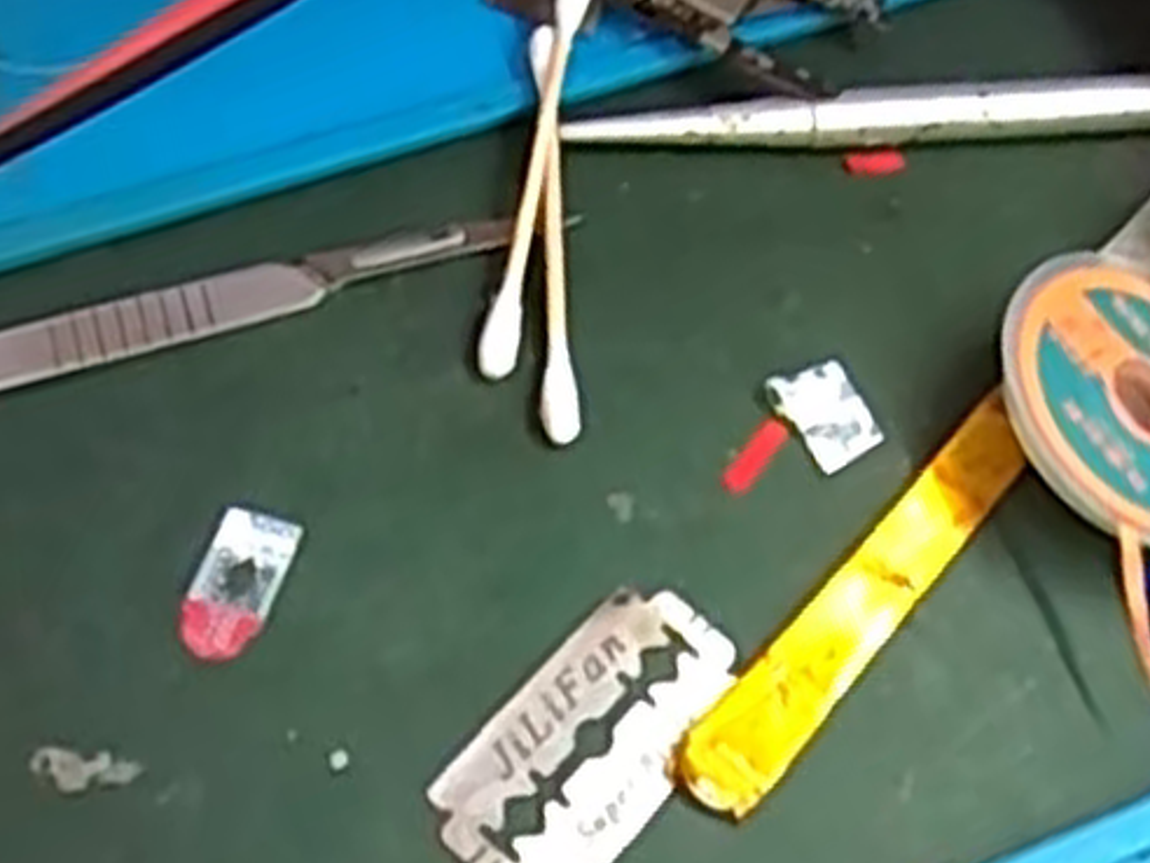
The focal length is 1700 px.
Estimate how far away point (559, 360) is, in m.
0.24
